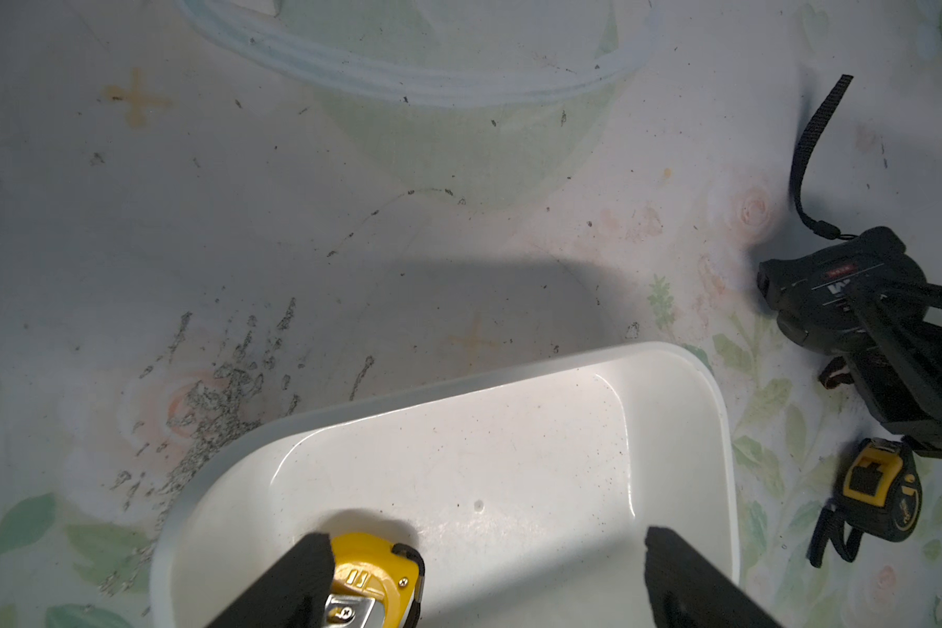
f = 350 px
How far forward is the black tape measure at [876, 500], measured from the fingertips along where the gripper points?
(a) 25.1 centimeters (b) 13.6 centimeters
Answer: b
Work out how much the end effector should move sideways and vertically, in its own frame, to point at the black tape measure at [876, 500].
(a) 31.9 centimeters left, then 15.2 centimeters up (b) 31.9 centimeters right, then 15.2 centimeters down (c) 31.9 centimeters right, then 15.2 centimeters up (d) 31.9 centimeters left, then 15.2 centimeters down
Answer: b
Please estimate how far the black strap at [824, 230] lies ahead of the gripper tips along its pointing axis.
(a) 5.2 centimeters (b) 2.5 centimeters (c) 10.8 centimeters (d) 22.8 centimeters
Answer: d
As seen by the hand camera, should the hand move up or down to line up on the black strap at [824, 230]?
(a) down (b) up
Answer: b
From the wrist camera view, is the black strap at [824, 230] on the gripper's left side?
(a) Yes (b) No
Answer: b
